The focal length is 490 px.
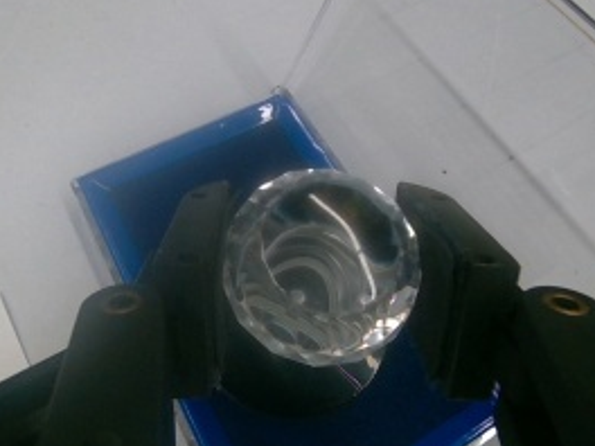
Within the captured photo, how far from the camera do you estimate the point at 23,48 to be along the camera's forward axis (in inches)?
8.11

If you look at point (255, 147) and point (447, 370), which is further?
point (255, 147)

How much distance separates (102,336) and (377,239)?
47 mm

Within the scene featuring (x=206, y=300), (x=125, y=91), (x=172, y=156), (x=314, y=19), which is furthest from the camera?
(x=314, y=19)

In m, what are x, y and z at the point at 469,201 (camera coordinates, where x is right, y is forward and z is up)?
(0.067, 0.194, 0.008)

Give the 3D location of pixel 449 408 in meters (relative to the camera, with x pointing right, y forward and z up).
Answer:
(0.044, 0.146, -0.054)

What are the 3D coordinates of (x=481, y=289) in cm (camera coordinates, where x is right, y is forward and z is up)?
(2.8, 7.7, -1.0)

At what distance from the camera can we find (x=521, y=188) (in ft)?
0.65

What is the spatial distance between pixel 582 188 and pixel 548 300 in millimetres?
153

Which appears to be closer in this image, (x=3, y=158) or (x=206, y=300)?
(x=206, y=300)

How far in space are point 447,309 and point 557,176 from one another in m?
0.15

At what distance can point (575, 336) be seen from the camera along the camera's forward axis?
6.5cm

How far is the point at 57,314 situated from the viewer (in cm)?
16.1

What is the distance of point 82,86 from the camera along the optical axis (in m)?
0.20

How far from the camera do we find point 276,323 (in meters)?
0.08

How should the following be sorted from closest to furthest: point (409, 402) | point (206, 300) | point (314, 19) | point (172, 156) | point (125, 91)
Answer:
point (206, 300) → point (409, 402) → point (172, 156) → point (125, 91) → point (314, 19)

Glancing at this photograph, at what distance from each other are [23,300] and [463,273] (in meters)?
0.15

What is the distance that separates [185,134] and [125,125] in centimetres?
3.5

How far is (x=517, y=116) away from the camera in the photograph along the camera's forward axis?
0.21 meters

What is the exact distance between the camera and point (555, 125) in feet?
0.71

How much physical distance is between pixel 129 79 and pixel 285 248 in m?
0.15

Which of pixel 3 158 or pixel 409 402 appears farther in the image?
pixel 3 158

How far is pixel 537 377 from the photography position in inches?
2.52
